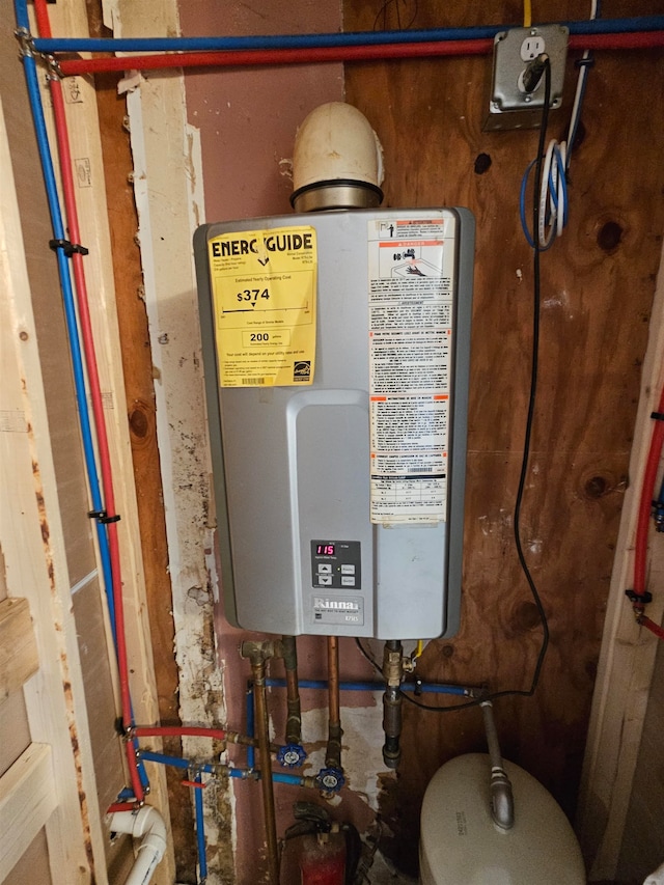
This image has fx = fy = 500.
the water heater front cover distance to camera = 63cm.
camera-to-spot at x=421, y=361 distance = 61cm.
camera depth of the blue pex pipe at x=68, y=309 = 79cm.
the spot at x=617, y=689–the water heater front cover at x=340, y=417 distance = 70cm.
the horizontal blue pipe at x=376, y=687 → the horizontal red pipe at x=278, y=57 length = 104cm.
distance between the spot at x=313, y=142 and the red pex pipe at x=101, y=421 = 54cm.
